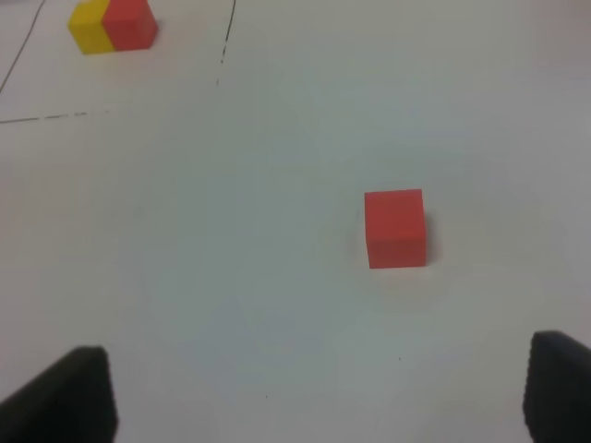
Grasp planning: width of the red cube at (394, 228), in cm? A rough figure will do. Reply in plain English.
In reality, the red cube at (394, 228) is 4cm wide.
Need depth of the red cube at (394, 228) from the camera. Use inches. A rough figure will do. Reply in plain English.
Relative to the camera, the red cube at (394, 228) sits at a depth of 13in.
